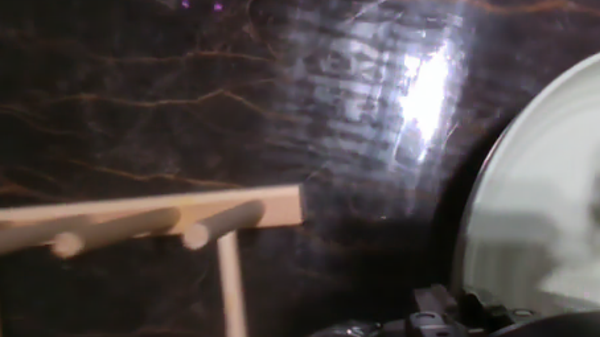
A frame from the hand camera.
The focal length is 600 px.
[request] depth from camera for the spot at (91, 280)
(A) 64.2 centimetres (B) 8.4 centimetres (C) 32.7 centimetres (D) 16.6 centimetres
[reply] (C)
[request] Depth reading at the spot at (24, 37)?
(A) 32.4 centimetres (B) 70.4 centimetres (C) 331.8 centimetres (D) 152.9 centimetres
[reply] (A)
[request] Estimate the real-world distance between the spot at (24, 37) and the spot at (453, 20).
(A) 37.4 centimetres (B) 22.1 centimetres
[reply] (B)
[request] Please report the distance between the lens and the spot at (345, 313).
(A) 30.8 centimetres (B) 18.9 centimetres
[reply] (A)
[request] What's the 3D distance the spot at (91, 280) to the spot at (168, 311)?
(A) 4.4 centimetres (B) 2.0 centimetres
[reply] (A)
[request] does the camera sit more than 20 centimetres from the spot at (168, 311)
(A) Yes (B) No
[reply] (A)
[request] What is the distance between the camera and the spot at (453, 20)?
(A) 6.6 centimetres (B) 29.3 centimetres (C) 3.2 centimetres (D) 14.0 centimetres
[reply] (B)
